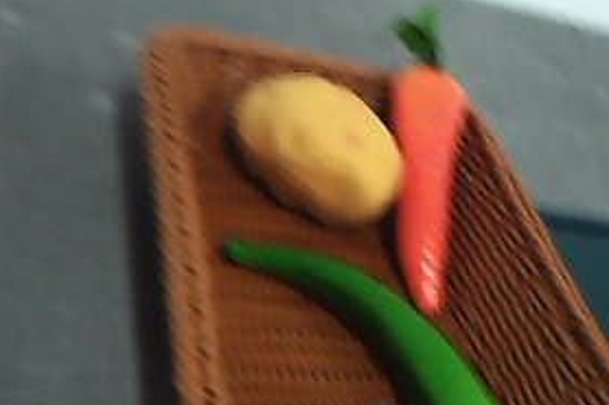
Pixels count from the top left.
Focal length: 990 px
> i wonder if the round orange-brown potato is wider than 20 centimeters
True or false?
false
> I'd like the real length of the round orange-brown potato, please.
9.3 centimeters
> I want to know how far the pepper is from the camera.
42.9 centimeters
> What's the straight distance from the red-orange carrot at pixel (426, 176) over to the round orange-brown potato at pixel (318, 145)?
6.2 centimeters
